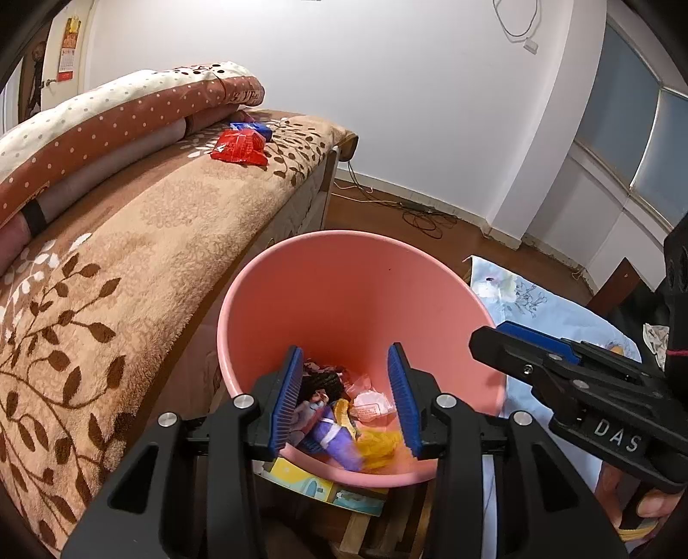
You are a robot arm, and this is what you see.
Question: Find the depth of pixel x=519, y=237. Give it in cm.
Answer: 152.2 centimeters

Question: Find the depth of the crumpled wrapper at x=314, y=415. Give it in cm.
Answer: 28.1 centimeters

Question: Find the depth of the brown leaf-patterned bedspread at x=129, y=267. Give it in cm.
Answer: 18.4 centimeters

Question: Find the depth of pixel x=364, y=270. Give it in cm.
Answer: 27.7 centimeters

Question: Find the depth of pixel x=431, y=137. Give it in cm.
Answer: 134.1 centimeters

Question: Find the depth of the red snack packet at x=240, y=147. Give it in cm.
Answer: 35.8 centimeters

